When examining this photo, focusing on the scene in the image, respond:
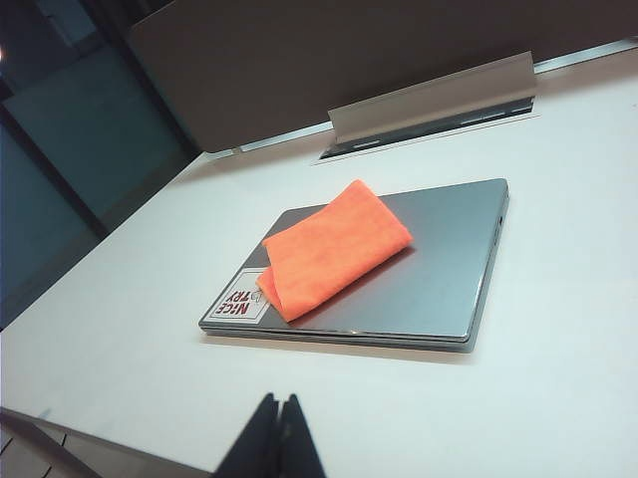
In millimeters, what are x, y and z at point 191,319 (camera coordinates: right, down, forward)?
(-175, 108, 596)

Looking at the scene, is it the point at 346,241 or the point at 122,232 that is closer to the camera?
the point at 346,241

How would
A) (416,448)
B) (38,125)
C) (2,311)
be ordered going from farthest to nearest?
1. (38,125)
2. (2,311)
3. (416,448)

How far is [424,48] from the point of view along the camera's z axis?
757mm

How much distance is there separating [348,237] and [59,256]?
3.040 metres

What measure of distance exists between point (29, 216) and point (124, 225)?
7.429 feet

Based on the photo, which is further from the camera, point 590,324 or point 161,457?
point 161,457

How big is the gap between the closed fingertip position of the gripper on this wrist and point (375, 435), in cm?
27.5

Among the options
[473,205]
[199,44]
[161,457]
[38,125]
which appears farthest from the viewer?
[38,125]

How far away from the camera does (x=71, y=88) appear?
3.133 m

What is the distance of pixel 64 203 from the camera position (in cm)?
303.7

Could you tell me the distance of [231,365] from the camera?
483mm

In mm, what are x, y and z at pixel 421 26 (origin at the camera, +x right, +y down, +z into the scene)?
(155, -340, 733)

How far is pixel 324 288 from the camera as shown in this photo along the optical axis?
1.509 feet

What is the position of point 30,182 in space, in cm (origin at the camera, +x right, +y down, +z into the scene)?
(-186.4, -34.6, 288.1)

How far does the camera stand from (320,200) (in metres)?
0.711

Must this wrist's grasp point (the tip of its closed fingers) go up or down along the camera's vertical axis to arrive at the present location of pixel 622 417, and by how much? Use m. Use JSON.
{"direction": "down", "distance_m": 0.074}

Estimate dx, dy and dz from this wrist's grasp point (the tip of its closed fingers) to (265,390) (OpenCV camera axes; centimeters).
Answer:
(-4.7, 10.9, 33.6)

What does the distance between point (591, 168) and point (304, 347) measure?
1.168 feet

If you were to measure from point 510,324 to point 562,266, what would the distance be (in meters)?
0.075

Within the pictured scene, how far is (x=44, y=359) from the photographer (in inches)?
27.23

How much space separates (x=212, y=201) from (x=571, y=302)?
72.2cm

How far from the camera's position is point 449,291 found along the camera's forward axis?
0.403 meters

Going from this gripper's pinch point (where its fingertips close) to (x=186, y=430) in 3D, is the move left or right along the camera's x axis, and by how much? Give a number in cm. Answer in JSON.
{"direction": "left", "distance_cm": 12.3}

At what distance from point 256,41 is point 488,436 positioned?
2.636 feet

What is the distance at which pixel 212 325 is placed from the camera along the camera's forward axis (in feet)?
1.731

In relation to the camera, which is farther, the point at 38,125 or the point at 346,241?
the point at 38,125
